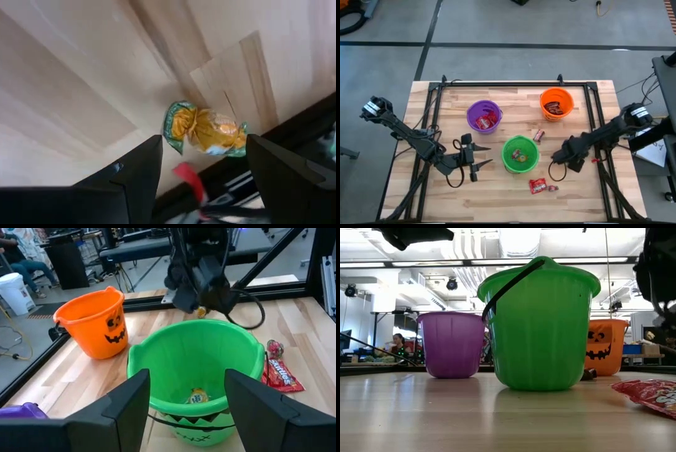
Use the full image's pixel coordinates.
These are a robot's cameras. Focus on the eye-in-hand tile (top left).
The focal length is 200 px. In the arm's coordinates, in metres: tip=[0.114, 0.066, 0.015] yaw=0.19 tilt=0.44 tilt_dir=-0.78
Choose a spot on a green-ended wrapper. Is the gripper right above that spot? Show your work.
Green-ended wrapper: at (203, 130)
Going straight down, the gripper lands at: (208, 138)
Gap right in the image ≈ -0.001 m
Gap up in the image ≈ 0.002 m
Image right, in the arm's axes = (cos(yaw), sin(yaw)) = (cos(0.19), sin(0.19)) = (0.982, 0.189)
Image up, in the arm's axes = (-sin(yaw), cos(yaw)) = (-0.189, 0.982)
Move = gap right * image right + gap up * image up = -0.001 * (0.982, 0.189) + 0.002 * (-0.189, 0.982) = (-0.001, 0.002) m
Target = tip + move = (0.114, 0.066) + (-0.001, 0.002) = (0.113, 0.068) m
Length of the move = sqrt((-0.001)^2 + 0.002^2) = 0.002 m
Lined up (within 0.02 m)? 0.002 < 0.02, so yes
